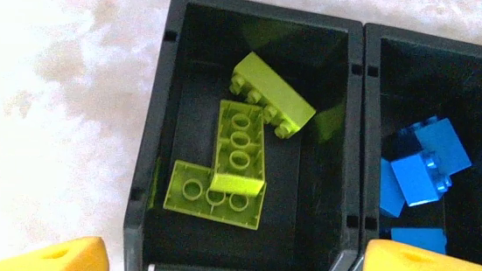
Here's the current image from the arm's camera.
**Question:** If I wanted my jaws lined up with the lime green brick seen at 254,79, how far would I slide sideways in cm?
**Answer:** 1.3 cm right

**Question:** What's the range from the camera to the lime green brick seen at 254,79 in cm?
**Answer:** 24.5 cm

